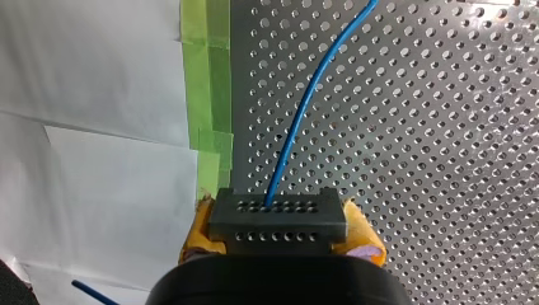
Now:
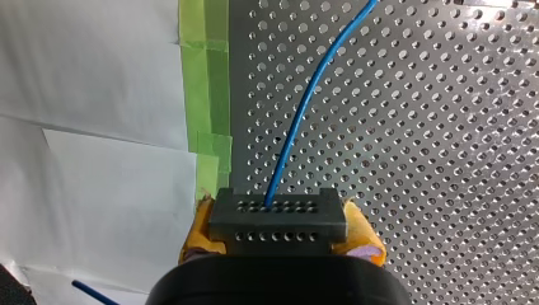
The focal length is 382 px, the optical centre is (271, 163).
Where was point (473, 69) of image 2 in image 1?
[475, 67]
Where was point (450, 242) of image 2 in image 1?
[451, 239]
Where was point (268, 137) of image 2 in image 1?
[270, 135]
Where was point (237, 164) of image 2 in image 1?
[238, 162]
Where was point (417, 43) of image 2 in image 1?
[419, 41]
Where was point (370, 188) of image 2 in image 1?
[371, 186]
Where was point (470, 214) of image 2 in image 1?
[471, 212]
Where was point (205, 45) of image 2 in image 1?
[206, 42]
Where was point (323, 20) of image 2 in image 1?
[325, 18]
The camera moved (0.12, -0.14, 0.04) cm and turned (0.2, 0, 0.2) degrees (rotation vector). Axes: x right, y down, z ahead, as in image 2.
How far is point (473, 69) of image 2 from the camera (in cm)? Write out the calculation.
Same point in image 1: (475, 67)
Lens distortion: small
With the camera's turn undone = (475, 67) rotated by (-0.2, 0, -0.2) degrees = (474, 68)
Disparity in x = 474 - 473 = 1 px, too small to triangulate
Estimated depth ≈ 37.6 cm
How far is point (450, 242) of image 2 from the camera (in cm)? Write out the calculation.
Same point in image 1: (451, 239)
Lens distortion: small
With the camera's turn undone = (451, 239) rotated by (-0.2, 0, -0.2) degrees = (451, 240)
Disparity in y = 240 - 242 = -2 px, too small to triangulate
Estimated depth ≈ 46.1 cm
